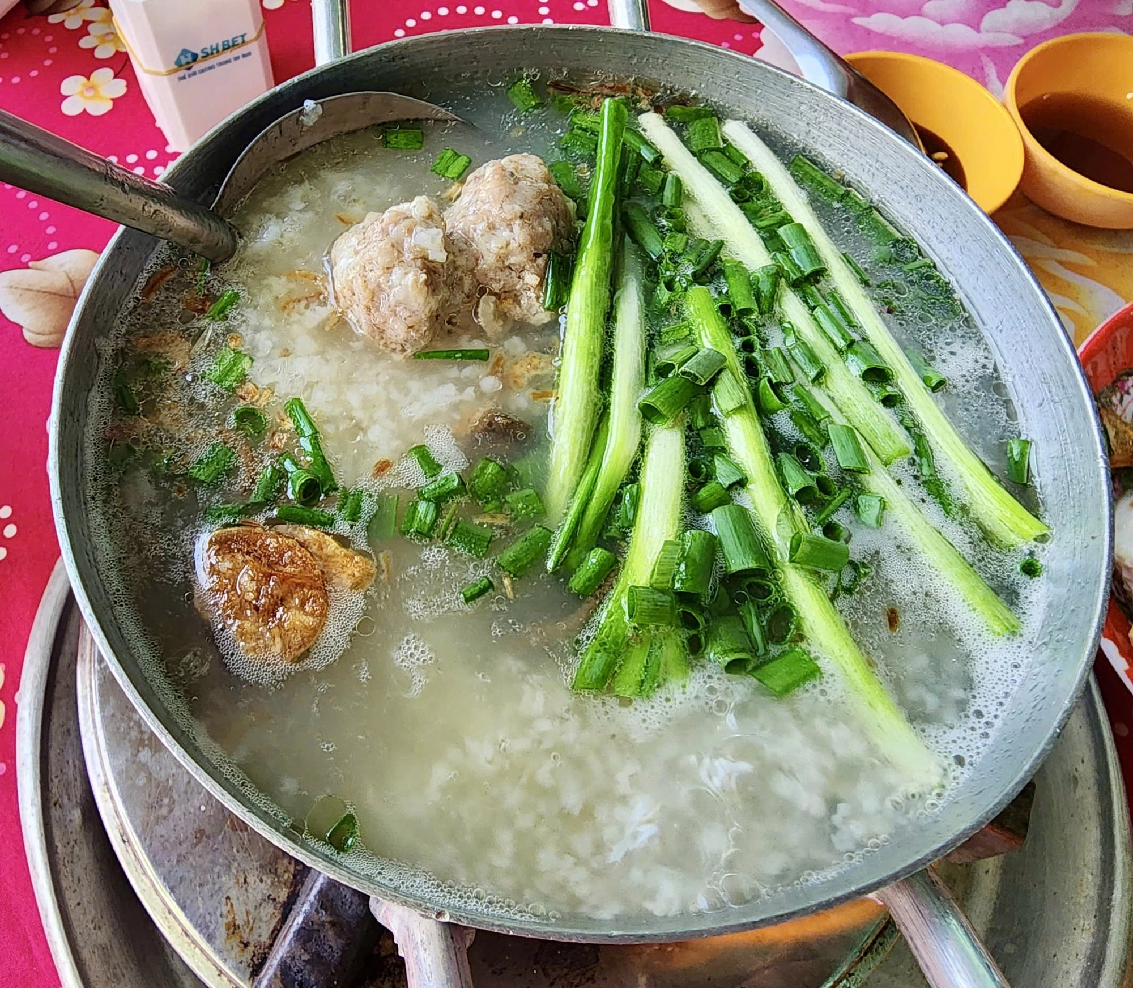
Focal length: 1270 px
1. how long the pork meatball at (507, 238) in real life
Reply in plain English.
Taking its longest dimension, the pork meatball at (507, 238) measures about 43 mm.
2. the depth at the chopped green onion at (310, 443)? Reply in plain English.
The chopped green onion at (310, 443) appears at a camera distance of 281 mm.
3. what length is the chopped green onion at (310, 443)
Reply in plain English.
The span of the chopped green onion at (310, 443) along its longest direction is 22 mm.
4. farther from camera: the yellow ceramic bowl at (953, 119) or the pork meatball at (507, 238)? Reply in plain English.
Between the yellow ceramic bowl at (953, 119) and the pork meatball at (507, 238), the greater distance from the camera belongs to the yellow ceramic bowl.
